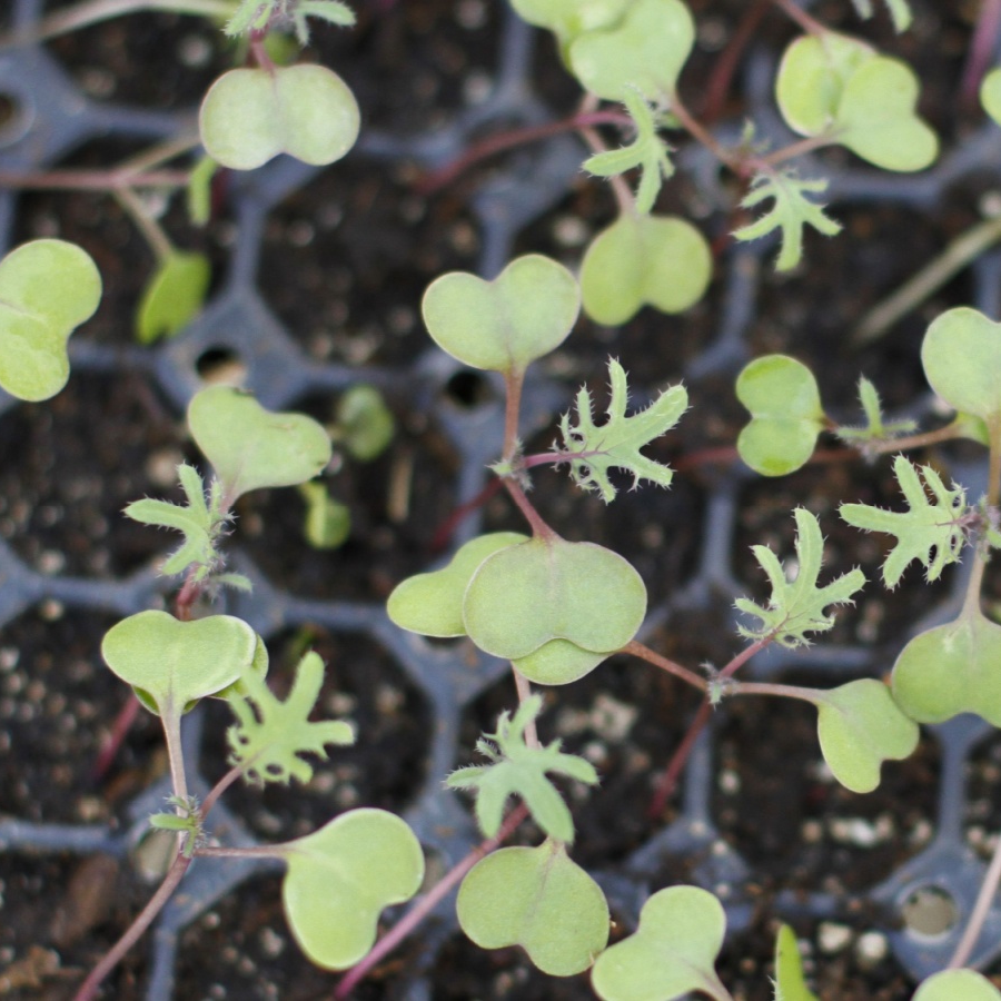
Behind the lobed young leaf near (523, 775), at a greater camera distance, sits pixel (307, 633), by 4 cm.
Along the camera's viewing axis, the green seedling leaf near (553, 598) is 19 cm out.
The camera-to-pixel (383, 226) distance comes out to 23 cm.
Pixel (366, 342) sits 23 cm from the camera.
